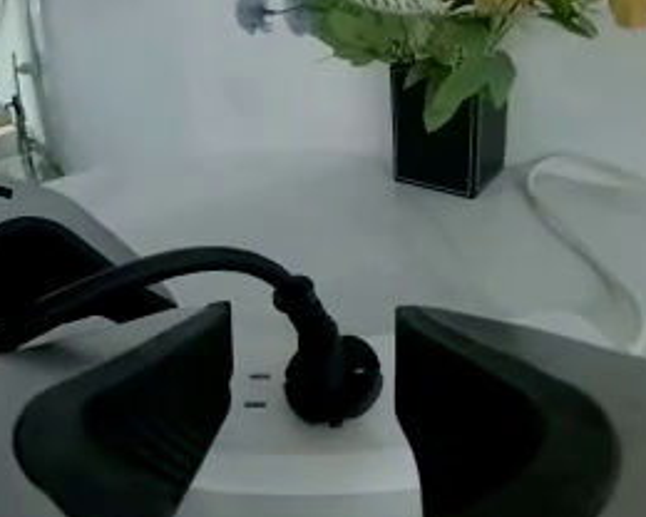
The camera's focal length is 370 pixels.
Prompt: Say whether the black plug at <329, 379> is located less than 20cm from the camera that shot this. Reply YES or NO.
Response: YES

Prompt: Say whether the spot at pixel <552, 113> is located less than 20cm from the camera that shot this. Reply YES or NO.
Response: NO

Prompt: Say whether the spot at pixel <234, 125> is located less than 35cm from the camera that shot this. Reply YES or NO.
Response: NO

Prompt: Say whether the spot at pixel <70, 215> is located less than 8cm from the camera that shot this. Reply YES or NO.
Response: NO

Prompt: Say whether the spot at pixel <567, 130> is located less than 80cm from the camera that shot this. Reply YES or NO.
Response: YES

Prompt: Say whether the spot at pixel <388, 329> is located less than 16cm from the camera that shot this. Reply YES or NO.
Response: NO

